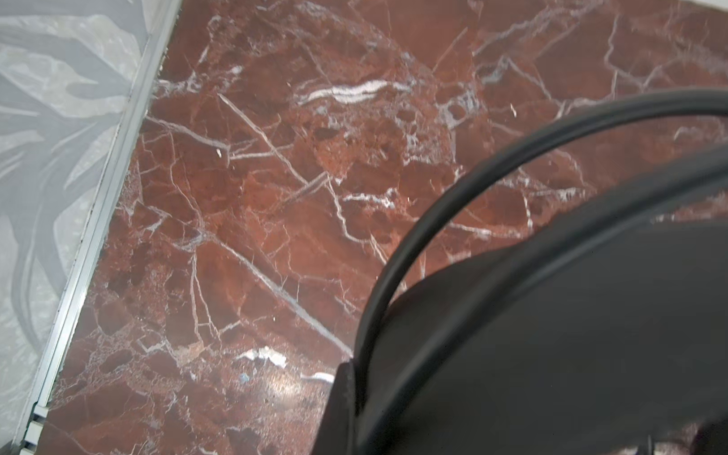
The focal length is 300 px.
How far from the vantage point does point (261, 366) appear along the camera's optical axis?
1.084ft

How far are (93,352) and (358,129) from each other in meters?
0.373

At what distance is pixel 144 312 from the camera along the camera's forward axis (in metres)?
0.339

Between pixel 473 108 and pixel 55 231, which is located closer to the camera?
pixel 473 108

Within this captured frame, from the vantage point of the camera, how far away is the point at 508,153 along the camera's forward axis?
77 millimetres

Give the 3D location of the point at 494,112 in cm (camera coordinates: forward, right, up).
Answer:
(31.7, 14.1, 11.5)

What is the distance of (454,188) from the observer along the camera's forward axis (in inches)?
3.27

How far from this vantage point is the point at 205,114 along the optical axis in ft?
1.106

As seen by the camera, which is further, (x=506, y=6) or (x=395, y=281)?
(x=506, y=6)

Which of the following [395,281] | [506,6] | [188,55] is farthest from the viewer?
[188,55]

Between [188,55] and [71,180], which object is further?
[71,180]

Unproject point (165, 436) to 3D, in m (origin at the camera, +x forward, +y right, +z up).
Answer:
(0.337, -0.213, -0.209)

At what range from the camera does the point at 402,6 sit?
32.4 centimetres

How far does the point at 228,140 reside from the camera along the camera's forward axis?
1.099 ft

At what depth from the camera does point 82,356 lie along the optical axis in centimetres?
34.4

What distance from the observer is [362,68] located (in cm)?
32.6

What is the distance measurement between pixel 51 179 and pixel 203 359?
0.261 meters

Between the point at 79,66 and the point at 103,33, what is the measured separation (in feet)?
0.151

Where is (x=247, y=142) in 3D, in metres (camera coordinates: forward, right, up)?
(0.334, -0.130, 0.090)

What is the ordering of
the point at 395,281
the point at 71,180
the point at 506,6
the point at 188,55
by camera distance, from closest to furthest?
the point at 395,281 < the point at 506,6 < the point at 188,55 < the point at 71,180

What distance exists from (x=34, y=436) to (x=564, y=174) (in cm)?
65.5

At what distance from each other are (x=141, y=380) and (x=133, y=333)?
4.9cm

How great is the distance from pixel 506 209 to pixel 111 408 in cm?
47.2
